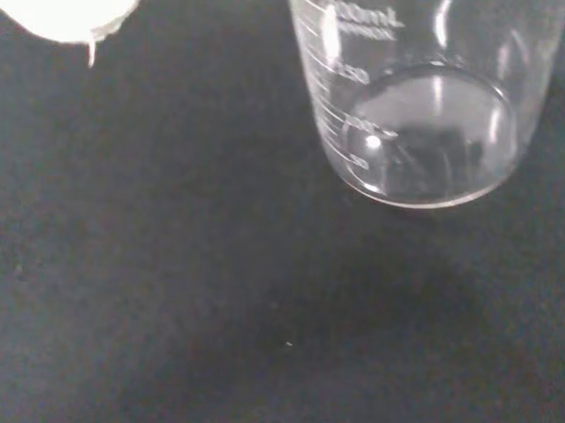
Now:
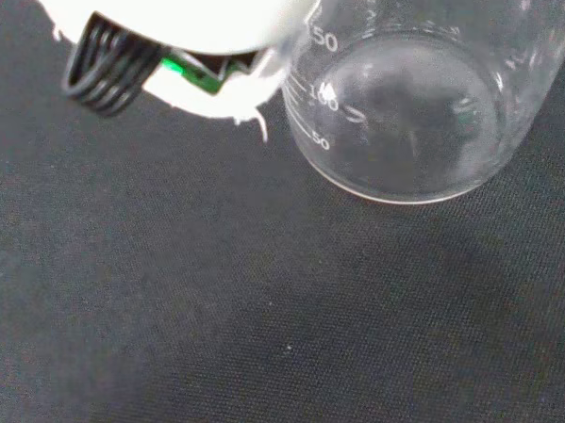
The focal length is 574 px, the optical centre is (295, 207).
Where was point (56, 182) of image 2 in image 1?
[90, 176]
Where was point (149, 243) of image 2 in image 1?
[174, 241]
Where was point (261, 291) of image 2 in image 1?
[272, 292]
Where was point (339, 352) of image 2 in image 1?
[336, 351]
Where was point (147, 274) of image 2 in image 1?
[172, 269]
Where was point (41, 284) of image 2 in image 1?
[79, 272]
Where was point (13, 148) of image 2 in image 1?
[50, 140]
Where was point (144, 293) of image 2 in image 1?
[170, 286]
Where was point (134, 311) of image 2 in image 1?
[160, 302]
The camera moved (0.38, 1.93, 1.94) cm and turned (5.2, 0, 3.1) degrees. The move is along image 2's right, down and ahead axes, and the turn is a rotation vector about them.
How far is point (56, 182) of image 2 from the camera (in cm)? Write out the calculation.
Same point in image 1: (90, 176)
Lens distortion: small
Corrected for the turn = (90, 176) rotated by (-5.2, 0, -3.1) degrees = (90, 239)
Shift in y = 239 - 182 = 57 px
Pixels from centre = 239 - 207 = 32 px
Depth = (focal length × move down - pixels from centre × move ahead) / shift = (574 × 1.93 - 32 × 1.94) / 57 = (1107.82 - 62.08) / 57 = 1045.74 / 57 = 18.3 cm
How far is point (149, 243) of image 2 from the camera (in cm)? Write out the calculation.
Same point in image 1: (174, 241)
Lens distortion: small
Corrected for the turn = (174, 241) rotated by (-5.2, 0, -3.1) degrees = (176, 300)
Shift in y = 300 - 243 = 57 px
Pixels from centre = 300 - 207 = 93 px
Depth = (focal length × move down - pixels from centre × move ahead) / shift = (574 × 1.93 - 93 × 1.94) / 57 = (1107.82 - 180.42) / 57 = 927.4 / 57 = 16.3 cm
